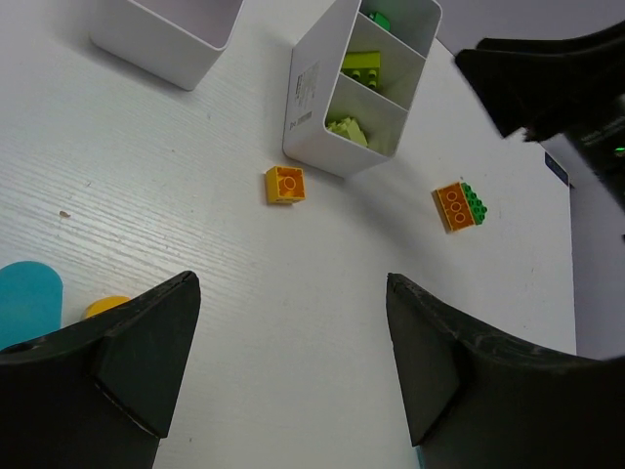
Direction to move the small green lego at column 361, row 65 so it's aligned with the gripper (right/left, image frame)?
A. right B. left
B.

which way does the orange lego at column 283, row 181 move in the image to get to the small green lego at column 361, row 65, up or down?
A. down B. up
B.

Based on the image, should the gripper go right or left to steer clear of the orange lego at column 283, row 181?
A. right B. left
A.

